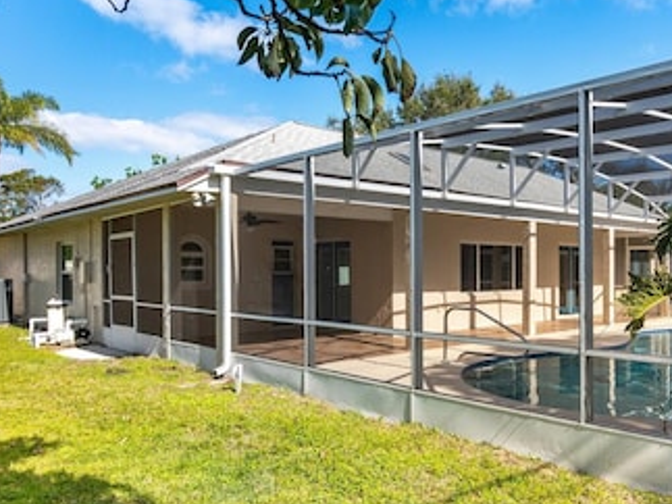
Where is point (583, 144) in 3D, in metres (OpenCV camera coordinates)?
(2.21, -0.95, 5.14)

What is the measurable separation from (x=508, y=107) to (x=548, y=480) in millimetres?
3598

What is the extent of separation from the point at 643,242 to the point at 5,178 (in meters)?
39.8

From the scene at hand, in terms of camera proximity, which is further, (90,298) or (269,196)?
(90,298)

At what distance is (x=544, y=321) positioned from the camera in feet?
49.3

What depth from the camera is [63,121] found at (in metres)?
33.2

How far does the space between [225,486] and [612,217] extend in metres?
11.6

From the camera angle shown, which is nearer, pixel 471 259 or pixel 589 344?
pixel 589 344

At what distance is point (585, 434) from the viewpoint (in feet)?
16.8

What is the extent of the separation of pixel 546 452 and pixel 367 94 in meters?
4.77

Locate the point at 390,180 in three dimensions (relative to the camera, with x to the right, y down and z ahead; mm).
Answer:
(1062, -1320, 11304)

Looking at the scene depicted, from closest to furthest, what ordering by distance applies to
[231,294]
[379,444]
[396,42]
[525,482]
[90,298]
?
[396,42], [525,482], [379,444], [231,294], [90,298]

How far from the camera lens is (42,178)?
152 ft

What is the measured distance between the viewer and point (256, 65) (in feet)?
7.38

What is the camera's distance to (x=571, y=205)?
542 inches

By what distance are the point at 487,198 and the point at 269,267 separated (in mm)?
5505

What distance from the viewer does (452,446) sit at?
19.6 feet

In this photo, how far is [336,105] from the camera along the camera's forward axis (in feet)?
6.11

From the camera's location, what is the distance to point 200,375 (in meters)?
10.2

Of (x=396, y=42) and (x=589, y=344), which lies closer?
(x=396, y=42)

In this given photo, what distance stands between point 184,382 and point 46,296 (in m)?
10.5

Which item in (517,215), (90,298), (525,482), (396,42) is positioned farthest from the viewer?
(90,298)

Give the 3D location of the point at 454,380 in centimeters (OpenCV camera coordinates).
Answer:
(176, 187, 870)
